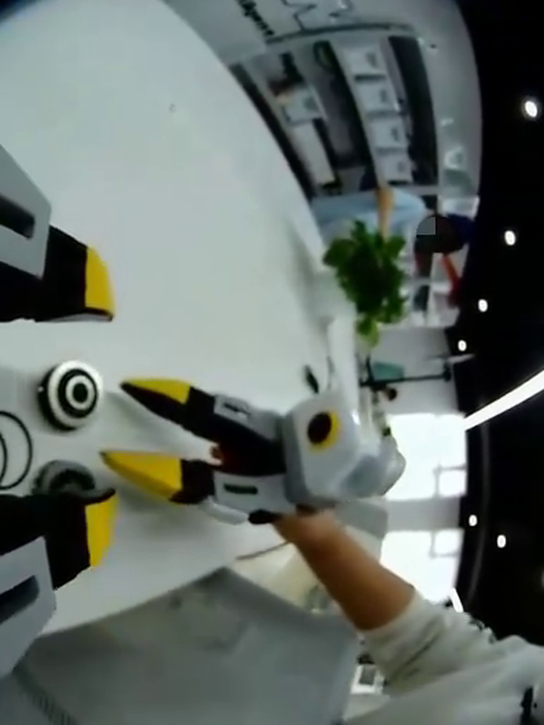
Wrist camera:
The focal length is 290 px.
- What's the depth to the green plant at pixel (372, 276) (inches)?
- 28.7 in.
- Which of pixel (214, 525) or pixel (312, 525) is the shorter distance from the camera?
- Pixel (312, 525) is the nearer one.
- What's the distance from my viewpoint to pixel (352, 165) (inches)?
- Looks like 93.1 in.
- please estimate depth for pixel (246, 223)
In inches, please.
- Maybe 18.8 in.
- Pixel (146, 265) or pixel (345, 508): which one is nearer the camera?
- Pixel (146, 265) is nearer.
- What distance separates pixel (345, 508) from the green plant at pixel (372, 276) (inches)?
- About 29.2 in apart.
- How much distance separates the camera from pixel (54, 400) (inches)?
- I'd say 5.1 in.
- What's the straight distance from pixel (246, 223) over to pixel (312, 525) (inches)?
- It's about 18.5 in.
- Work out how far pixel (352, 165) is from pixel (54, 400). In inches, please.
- It's about 123.9 in.
